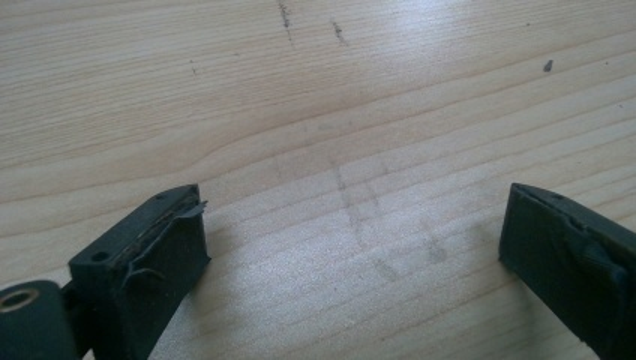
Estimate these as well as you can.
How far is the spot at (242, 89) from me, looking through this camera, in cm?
I'd say 13.3 centimetres.
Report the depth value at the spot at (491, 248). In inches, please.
Maybe 4.1 inches.
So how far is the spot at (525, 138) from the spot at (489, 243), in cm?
Best guess: 4.6 centimetres.
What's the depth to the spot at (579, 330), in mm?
Depth: 68 millimetres.
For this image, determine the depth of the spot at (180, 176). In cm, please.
Roughly 11.7 centimetres from the viewpoint.
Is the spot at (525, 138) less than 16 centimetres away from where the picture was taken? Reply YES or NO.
YES
